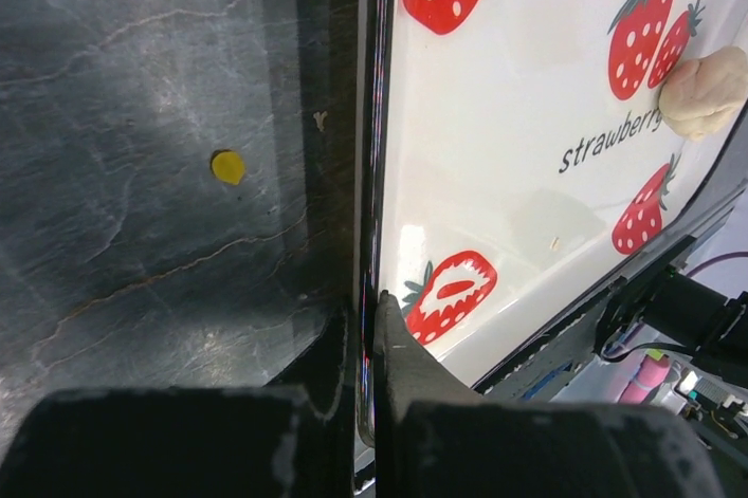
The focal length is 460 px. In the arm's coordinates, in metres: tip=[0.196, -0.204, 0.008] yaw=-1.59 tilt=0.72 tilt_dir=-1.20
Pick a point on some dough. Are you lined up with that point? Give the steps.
Dough: pixel (706, 88)
Spot straight below the gripper: (357, 295)
Offset right in the image ≈ 0.212 m
Offset up in the image ≈ 0.032 m
Image right, in the arm's axes = (cos(yaw), sin(yaw)) = (cos(-1.59), sin(-1.59)) = (-0.019, -1.000)
Image up, in the arm's axes = (-sin(yaw), cos(yaw)) = (1.000, -0.019)
Move = offset right × image right + offset up × image up = 0.212 × (-0.019, -1.000) + 0.032 × (1.000, -0.019) = (0.028, -0.213) m
New position = tip + move = (0.196, -0.204) + (0.028, -0.213) = (0.224, -0.417) m
Distance to move = √(0.028² + (-0.213)²) = 0.215 m
Lined up (within 0.02 m)? 0.215 ≥ 0.02, so no
